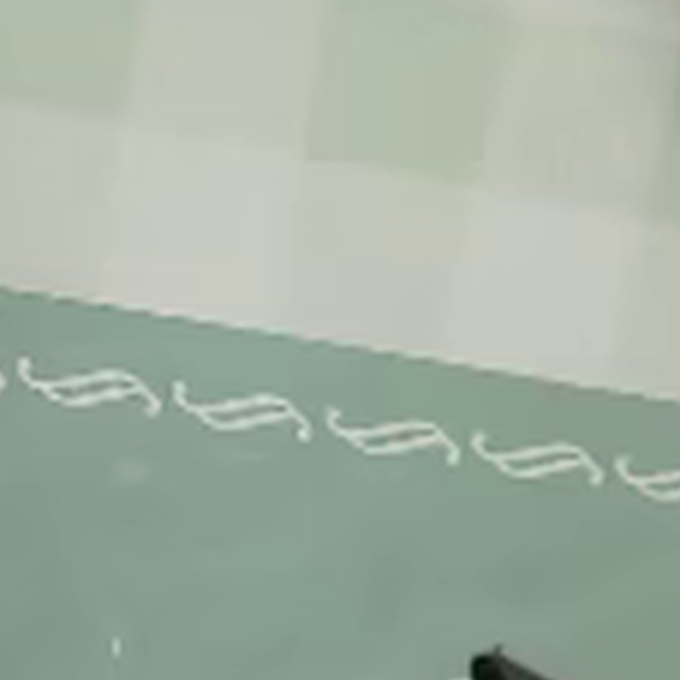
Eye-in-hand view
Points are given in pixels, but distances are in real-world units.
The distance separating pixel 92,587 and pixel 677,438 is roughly 14.8 centimetres.
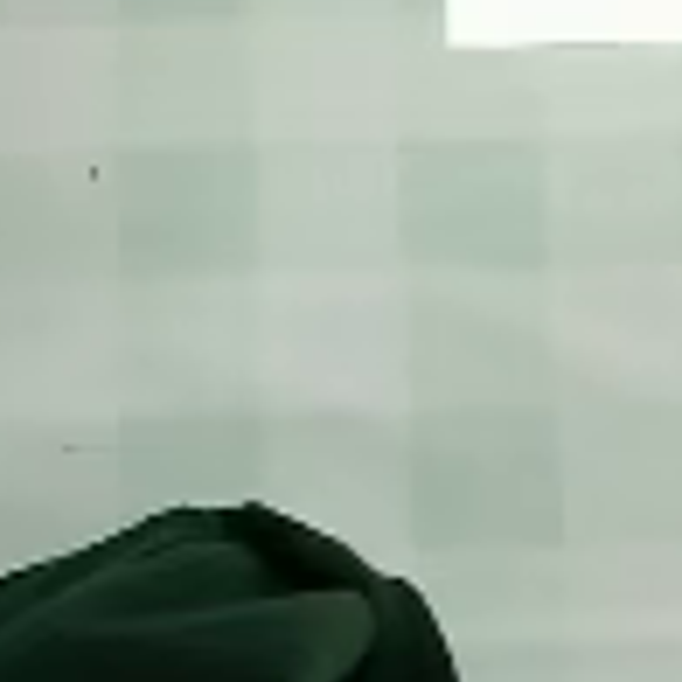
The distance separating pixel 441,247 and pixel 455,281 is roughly 1.1 centimetres.
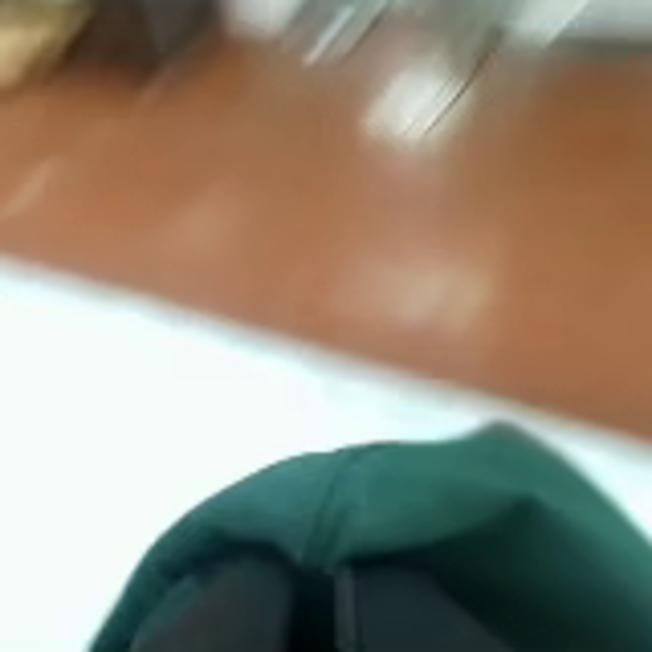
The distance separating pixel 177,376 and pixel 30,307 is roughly 15.3 centimetres.
